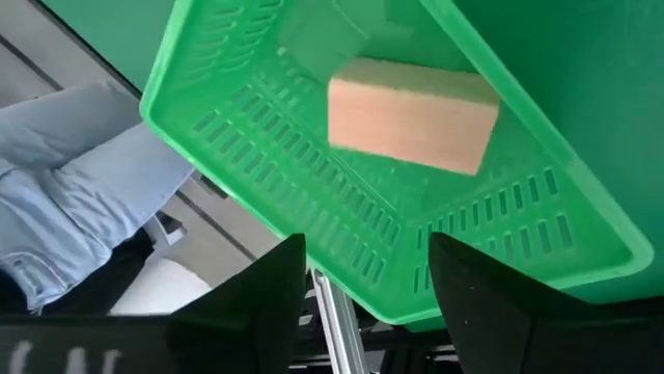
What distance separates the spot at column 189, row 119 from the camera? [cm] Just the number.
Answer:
14.4
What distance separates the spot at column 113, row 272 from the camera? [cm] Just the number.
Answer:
87.5
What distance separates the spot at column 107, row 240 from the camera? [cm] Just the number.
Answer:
58.2
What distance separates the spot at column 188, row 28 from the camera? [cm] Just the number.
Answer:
10.5
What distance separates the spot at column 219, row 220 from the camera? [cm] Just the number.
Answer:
157.1
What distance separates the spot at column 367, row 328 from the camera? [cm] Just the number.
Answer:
26.7
